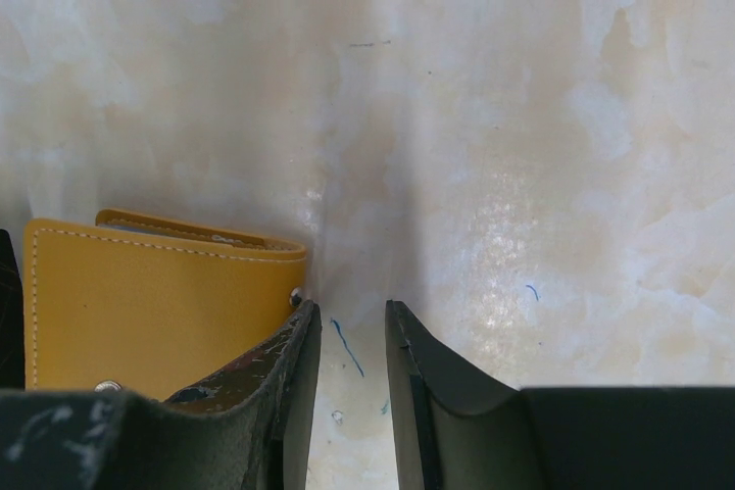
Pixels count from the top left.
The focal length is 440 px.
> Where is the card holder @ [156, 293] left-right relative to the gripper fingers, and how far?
5.8 cm to the left, approximately.
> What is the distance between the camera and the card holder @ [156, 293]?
13.1 cm, roughly.
